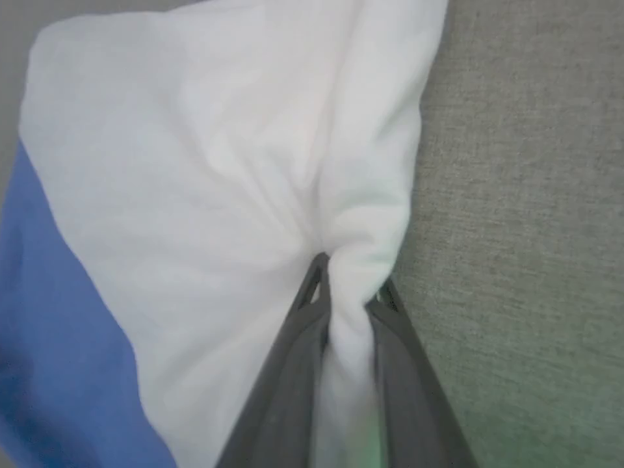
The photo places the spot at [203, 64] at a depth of 5.5 in.
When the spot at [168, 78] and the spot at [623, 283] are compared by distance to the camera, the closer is the spot at [623, 283].
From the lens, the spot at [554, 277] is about 3.1 in away.
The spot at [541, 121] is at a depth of 3.4 in.
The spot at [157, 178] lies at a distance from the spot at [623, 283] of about 6.3 in.
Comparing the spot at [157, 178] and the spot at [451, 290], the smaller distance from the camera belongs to the spot at [451, 290].
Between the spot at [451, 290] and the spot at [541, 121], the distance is 2.2 in.
